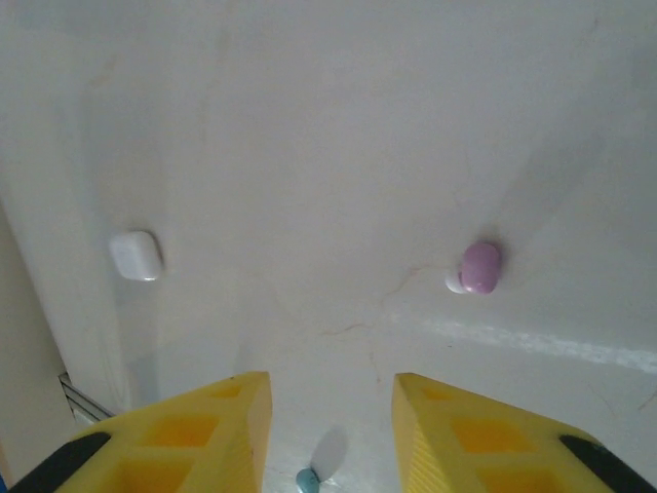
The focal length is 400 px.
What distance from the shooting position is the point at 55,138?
16.36 inches

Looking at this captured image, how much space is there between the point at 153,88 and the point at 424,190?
0.213 meters

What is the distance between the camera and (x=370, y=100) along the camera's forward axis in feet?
0.598

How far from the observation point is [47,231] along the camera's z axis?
527 mm

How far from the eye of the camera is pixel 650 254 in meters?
0.136

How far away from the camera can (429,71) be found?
0.162 meters

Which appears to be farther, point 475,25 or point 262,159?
point 262,159

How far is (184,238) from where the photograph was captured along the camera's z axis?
31.8 cm

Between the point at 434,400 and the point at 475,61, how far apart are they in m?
0.129

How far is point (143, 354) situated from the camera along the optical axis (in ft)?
1.474

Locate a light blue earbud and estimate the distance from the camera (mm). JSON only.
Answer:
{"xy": [307, 479], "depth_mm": 301}

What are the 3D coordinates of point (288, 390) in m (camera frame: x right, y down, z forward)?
(-0.027, 0.105, 0.294)

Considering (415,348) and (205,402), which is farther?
(415,348)

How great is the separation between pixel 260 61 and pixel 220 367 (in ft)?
0.816

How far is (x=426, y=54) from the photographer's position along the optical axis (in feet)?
0.528

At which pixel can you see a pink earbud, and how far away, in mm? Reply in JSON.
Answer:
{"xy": [479, 267], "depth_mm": 162}

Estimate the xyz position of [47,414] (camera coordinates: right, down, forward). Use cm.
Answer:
(-51.1, 30.8, 73.2)

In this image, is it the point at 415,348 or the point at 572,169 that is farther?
the point at 415,348

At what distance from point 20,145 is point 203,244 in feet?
1.190
